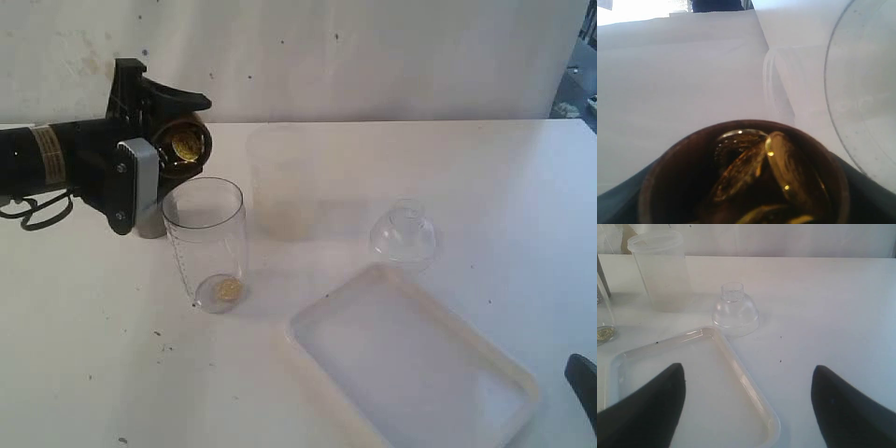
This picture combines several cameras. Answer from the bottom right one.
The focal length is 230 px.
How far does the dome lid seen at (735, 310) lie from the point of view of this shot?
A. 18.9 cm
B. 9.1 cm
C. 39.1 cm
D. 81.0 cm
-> C
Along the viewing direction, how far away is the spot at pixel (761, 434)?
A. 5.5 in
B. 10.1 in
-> B
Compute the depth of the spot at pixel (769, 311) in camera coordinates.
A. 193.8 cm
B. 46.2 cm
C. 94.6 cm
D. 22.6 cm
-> B
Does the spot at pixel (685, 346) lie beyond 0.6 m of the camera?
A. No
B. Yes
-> A
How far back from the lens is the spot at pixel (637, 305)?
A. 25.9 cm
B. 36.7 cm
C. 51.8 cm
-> C
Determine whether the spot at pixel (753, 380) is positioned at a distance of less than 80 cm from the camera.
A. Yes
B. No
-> A
